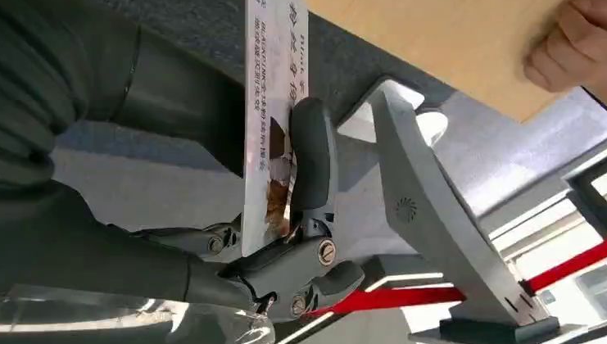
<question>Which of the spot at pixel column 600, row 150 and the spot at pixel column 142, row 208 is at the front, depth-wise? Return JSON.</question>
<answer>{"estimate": "spot at pixel column 142, row 208"}</answer>
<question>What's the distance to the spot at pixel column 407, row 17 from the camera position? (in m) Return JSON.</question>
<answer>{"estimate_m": 0.3}</answer>
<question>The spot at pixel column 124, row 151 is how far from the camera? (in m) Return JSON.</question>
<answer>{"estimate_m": 1.4}</answer>
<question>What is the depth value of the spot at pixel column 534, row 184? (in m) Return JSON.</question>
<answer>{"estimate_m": 3.0}</answer>
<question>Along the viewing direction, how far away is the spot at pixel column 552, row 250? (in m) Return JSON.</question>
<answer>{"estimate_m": 3.2}</answer>
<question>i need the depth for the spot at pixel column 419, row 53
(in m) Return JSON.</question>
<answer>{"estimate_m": 0.4}</answer>
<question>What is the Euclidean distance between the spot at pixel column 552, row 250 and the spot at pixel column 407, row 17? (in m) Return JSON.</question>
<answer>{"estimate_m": 3.6}</answer>
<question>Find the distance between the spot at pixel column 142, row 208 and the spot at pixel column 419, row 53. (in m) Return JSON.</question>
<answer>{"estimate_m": 1.6}</answer>
